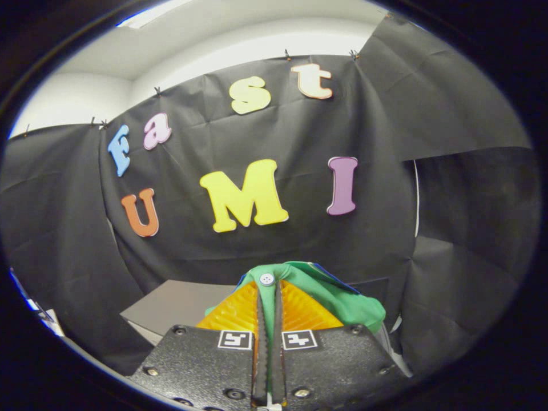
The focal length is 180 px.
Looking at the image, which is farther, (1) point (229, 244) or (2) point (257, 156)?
(1) point (229, 244)

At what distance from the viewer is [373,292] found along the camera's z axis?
1.377 ft

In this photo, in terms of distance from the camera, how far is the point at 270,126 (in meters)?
0.712

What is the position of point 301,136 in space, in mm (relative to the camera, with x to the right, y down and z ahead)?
(114, -326, 700)

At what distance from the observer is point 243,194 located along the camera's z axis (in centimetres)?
76.3

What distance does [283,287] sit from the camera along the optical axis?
0.123 metres

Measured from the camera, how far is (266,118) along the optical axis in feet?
2.323

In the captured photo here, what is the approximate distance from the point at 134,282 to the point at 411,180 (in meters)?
1.705

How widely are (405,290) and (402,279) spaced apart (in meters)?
0.077

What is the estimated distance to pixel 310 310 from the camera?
0.295ft

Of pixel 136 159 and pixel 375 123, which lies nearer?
pixel 375 123

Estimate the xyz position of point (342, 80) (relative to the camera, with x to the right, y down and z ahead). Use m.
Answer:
(0.329, -0.685, 0.622)

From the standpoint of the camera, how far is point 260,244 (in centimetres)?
82.3

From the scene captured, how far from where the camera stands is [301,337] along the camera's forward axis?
0.058 metres

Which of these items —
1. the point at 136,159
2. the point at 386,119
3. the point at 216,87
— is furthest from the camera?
the point at 136,159

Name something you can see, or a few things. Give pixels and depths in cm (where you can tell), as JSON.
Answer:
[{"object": "green garment", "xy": [335, 297]}, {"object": "white button", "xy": [267, 279], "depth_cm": 12.8}, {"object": "pale ceiling", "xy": [198, 21]}]

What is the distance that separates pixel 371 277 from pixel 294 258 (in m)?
0.436

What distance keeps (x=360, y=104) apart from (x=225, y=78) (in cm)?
66.9
